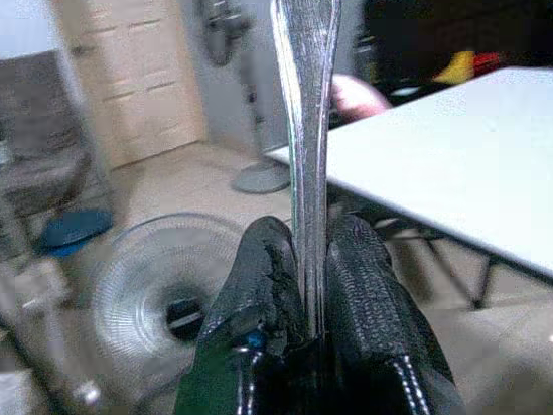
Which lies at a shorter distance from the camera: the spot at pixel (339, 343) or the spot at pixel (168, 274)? the spot at pixel (339, 343)
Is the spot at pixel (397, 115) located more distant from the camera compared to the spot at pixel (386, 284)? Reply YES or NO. YES
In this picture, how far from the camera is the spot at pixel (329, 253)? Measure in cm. 8.1 centimetres
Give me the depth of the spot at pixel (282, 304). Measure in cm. 6.7 centimetres
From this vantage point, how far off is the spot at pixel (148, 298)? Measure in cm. 86.3 centimetres
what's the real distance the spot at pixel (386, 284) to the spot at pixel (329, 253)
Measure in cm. 1.5 centimetres
